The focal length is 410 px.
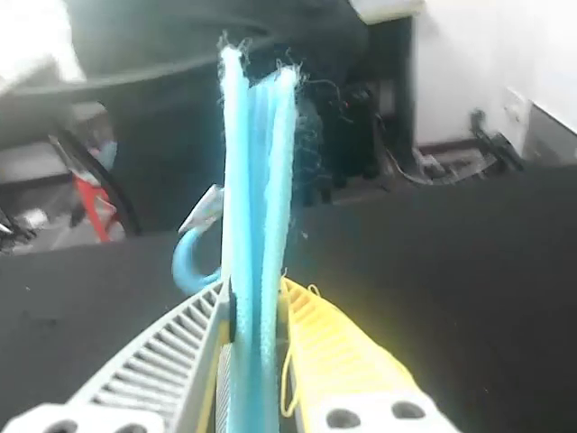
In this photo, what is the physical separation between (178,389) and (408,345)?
0.360 meters

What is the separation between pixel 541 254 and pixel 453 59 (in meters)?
1.635

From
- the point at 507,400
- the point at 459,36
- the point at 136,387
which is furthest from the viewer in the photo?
the point at 459,36

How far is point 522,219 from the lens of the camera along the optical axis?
19.93 inches

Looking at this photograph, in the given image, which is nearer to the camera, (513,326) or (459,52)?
(513,326)

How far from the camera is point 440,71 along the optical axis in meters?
1.845

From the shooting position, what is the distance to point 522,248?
465mm

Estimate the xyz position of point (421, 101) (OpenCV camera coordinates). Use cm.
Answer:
(61.8, -54.8, 189.9)

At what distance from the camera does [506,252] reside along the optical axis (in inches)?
18.49

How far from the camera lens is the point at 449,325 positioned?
41.0 centimetres

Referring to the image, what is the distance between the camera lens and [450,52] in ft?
5.941

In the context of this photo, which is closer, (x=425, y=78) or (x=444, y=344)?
(x=444, y=344)

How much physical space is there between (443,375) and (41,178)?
10.627 feet

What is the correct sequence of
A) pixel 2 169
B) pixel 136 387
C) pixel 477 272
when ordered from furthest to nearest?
pixel 2 169, pixel 477 272, pixel 136 387

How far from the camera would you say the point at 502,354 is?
361mm

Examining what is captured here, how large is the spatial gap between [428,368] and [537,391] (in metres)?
0.087

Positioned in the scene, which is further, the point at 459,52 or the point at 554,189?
the point at 459,52

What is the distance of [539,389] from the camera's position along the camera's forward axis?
32.3cm

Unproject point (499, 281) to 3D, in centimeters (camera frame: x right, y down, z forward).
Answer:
(22.4, 6.6, 43.6)

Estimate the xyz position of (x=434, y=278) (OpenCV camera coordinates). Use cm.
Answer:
(16.9, 6.8, 47.4)

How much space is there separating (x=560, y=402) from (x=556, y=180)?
1.122ft

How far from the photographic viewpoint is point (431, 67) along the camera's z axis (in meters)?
1.838

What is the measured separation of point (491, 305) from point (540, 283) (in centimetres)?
5.4
